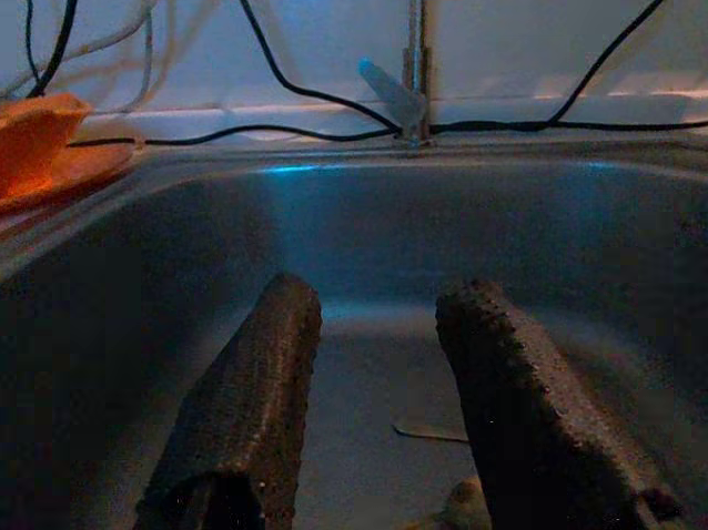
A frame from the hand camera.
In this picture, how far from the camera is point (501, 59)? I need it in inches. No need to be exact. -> 18 inches
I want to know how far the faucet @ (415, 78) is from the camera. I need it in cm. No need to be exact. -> 41 centimetres
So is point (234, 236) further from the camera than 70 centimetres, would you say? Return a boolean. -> False
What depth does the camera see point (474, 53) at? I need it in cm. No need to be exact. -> 44 centimetres
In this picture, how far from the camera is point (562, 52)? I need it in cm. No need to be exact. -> 44 centimetres
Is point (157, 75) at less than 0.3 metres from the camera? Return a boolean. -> False
